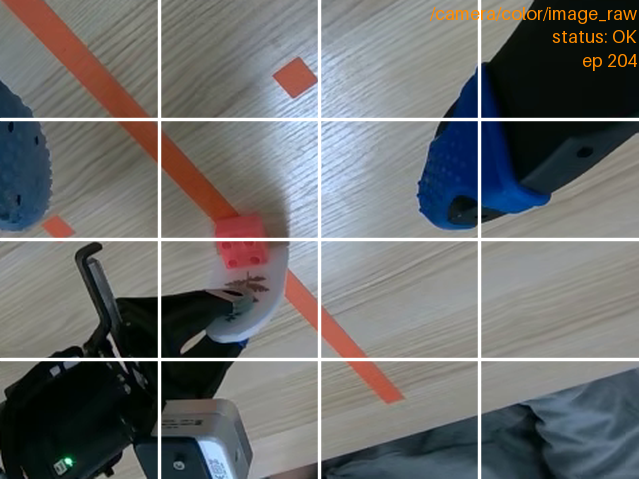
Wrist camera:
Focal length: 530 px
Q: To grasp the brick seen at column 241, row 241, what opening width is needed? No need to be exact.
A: 4 cm, roughly.
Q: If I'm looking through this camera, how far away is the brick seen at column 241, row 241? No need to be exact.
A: 38 cm, roughly.
